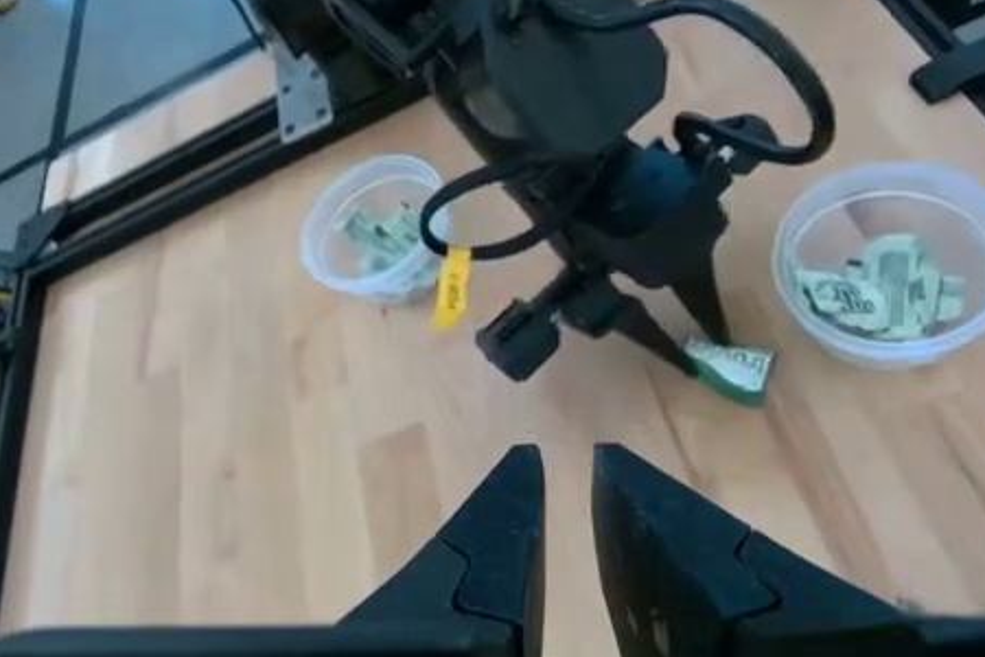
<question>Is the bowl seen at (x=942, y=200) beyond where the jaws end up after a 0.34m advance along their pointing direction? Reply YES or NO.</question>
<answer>NO.</answer>
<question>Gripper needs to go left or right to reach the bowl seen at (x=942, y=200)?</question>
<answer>Right.</answer>
